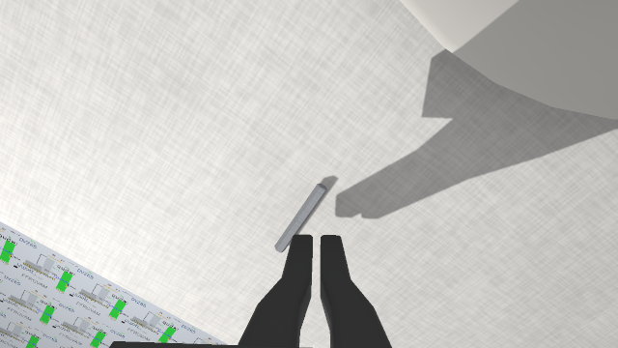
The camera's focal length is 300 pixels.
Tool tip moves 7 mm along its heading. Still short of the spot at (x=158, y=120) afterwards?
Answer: Yes.
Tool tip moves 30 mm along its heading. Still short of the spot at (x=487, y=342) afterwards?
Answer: No.
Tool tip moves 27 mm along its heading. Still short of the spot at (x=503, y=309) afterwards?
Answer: No.
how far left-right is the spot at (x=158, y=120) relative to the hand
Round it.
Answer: From here, 7 cm to the left.
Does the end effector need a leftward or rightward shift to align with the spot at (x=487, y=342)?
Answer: Looks like right.
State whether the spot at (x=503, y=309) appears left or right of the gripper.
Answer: I'd say right.
